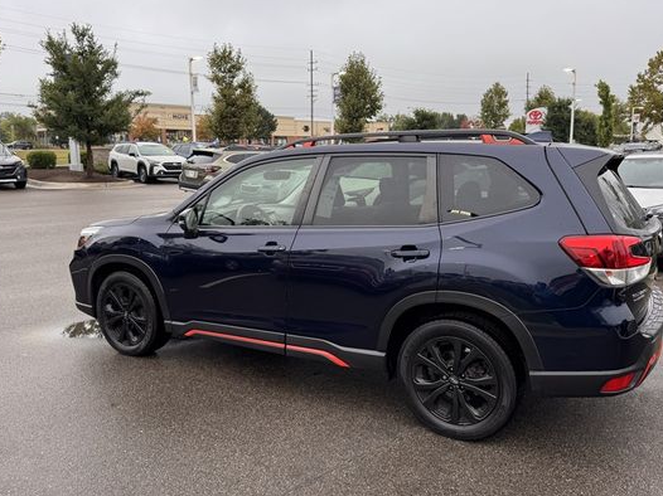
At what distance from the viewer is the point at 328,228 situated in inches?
144

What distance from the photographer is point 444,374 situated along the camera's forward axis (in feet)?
11.1

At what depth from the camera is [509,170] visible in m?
3.25

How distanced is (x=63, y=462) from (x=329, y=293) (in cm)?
175

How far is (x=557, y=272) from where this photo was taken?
9.71 feet

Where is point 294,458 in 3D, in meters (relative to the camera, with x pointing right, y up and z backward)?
(-0.21, -1.18, -3.22)

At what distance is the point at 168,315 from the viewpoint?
4.43 meters

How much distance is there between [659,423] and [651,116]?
54.9 metres

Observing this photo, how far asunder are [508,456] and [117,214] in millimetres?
12219

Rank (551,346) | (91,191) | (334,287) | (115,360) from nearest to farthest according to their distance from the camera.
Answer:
1. (551,346)
2. (334,287)
3. (115,360)
4. (91,191)

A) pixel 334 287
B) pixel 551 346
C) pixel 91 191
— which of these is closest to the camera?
pixel 551 346

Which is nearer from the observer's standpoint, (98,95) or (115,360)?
(115,360)

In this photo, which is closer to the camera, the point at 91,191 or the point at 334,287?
the point at 334,287

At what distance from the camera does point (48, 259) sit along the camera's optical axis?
8.65 meters

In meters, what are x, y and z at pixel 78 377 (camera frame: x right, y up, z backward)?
(-1.90, -0.97, -4.36)

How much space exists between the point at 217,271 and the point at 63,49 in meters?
21.5

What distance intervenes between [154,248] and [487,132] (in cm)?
258

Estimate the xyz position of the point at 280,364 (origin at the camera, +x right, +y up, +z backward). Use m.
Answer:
(-0.41, -0.93, -4.59)

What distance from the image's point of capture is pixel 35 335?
529 cm

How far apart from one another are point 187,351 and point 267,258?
5.18 ft

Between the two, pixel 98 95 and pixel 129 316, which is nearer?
pixel 129 316

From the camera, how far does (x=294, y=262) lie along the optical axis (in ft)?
12.1

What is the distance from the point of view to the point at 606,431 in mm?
3468
